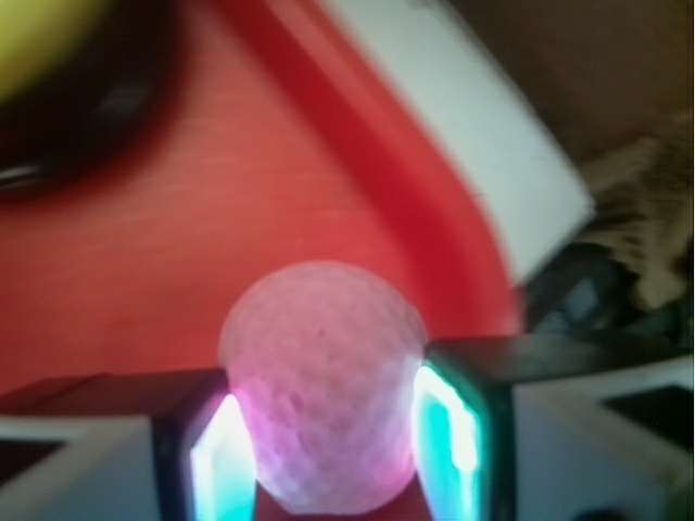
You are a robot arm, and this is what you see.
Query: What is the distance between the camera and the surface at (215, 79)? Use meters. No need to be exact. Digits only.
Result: 0.08
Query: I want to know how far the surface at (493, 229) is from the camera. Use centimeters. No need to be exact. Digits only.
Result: 8
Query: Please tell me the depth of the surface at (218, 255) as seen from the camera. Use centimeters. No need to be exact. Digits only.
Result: 8
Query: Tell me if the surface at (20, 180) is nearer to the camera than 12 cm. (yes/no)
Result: Yes
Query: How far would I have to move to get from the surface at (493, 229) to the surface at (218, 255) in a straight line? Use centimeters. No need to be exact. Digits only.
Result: 6
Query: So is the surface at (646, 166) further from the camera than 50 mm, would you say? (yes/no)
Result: Yes
